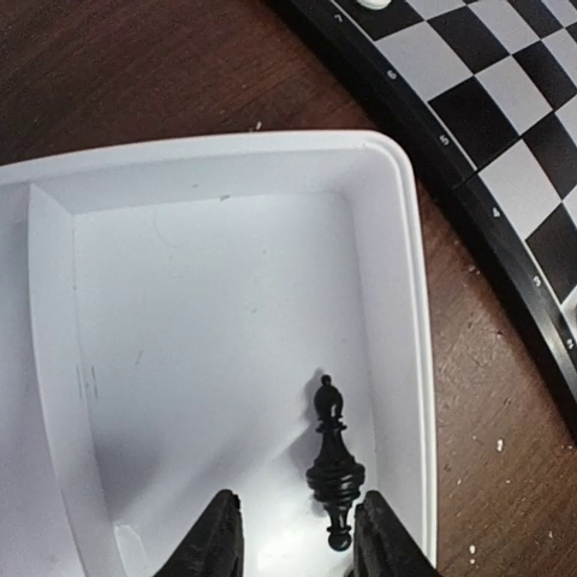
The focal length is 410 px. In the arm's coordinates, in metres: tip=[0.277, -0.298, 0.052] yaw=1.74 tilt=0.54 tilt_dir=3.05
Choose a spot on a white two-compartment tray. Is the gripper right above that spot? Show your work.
White two-compartment tray: pixel (128, 315)
Where the gripper would land: (280, 464)
Offset right in the picture ≈ -0.052 m
Offset up in the picture ≈ 0.051 m
Picture right, in the arm's axes = (cos(yaw), sin(yaw)) = (cos(1.74), sin(1.74)) = (-0.168, 0.986)
Picture up, in the arm's axes = (-sin(yaw), cos(yaw)) = (-0.986, -0.168)
Move = offset right × picture right + offset up × picture up = -0.052 × (-0.168, 0.986) + 0.051 × (-0.986, -0.168) = (-0.042, -0.060) m
Goal = tip + move = (0.277, -0.298) + (-0.042, -0.060) = (0.235, -0.358) m
Length of the move = √((-0.042)² + (-0.060)²) = 0.073 m
Lined up (within 0.02 m)? 0.073 ≥ 0.02, so no
